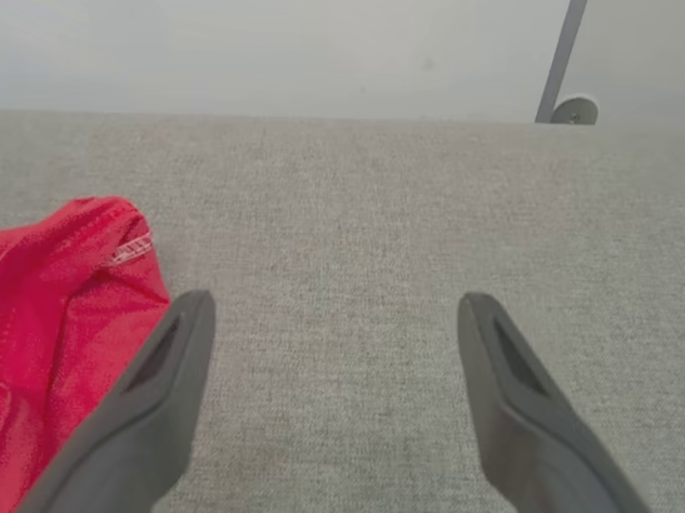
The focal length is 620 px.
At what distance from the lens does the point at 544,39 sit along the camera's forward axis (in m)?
0.47

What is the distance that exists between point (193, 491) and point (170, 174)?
0.496ft

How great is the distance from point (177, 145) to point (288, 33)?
202mm

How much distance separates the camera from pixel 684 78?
53.7 centimetres

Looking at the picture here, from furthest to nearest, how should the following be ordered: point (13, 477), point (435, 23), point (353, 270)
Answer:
point (435, 23)
point (353, 270)
point (13, 477)

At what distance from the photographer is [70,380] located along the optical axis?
0.627ft

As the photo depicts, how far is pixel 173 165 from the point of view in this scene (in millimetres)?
287

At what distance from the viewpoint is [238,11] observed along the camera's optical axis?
449 millimetres

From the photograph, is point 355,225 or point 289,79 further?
point 289,79

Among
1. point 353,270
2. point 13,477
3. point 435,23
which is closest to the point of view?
point 13,477

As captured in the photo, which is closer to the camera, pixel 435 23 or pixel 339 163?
pixel 339 163

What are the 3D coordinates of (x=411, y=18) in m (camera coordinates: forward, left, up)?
(0.456, -0.052, 0.181)

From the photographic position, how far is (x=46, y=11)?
1.452 ft

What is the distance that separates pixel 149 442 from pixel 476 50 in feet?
1.50

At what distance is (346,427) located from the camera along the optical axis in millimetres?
195

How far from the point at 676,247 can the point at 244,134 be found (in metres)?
0.21

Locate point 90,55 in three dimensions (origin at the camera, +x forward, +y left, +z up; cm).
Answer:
(46.7, 19.9, 15.8)

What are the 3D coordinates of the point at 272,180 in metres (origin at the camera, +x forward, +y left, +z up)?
(0.280, 0.032, 0.035)

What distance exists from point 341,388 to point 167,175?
0.14 metres

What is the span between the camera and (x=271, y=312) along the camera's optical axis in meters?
0.22

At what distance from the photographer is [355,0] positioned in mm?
445

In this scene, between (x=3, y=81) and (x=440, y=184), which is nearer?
(x=440, y=184)

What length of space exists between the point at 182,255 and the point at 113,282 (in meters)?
0.04
